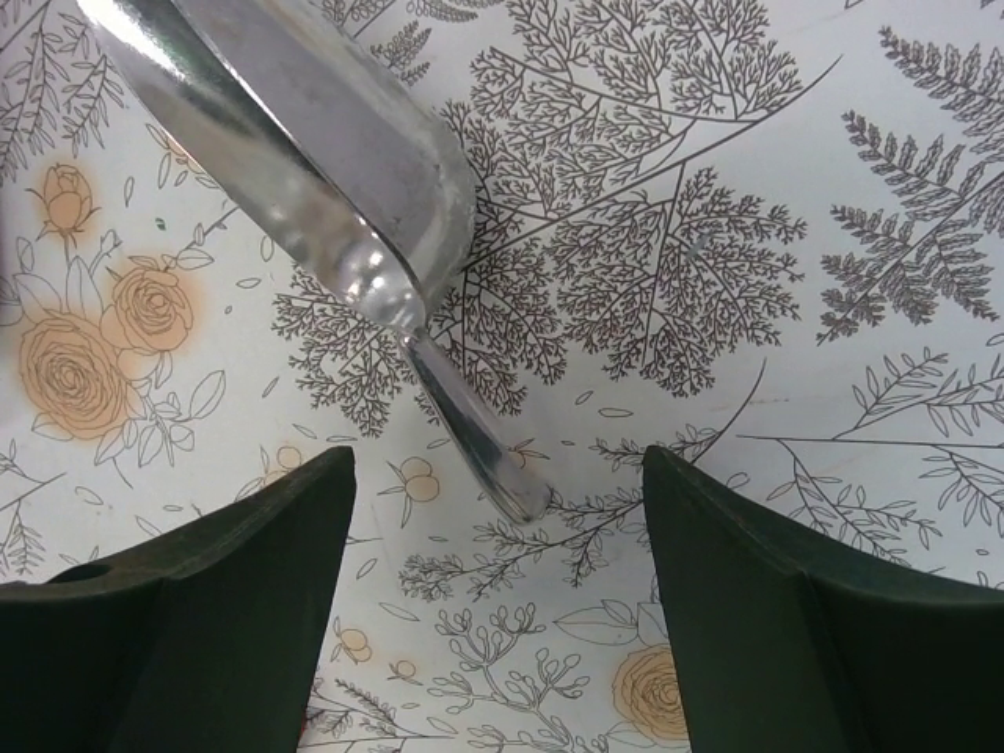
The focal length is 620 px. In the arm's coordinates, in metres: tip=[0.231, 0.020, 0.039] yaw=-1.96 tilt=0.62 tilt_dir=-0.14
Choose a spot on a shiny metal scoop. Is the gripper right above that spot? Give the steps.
Shiny metal scoop: at (308, 200)
Going straight down, the gripper lands at: (516, 422)
Error right in the image ≈ -0.042 m
Error up in the image ≈ 0.061 m
Image right, in the arm's axes = (cos(yaw), sin(yaw)) = (cos(-1.96), sin(-1.96)) = (-0.379, -0.925)
Image up, in the arm's axes = (-sin(yaw), cos(yaw)) = (0.925, -0.379)
Move = error right × image right + error up × image up = -0.042 × (-0.379, -0.925) + 0.061 × (0.925, -0.379) = (0.072, 0.016) m
New position = tip + move = (0.231, 0.020) + (0.072, 0.016) = (0.303, 0.036) m
Length of the move = √(0.072² + 0.016²) = 0.074 m
Lined up (within 0.02 m)? 0.074 ≥ 0.02, so no
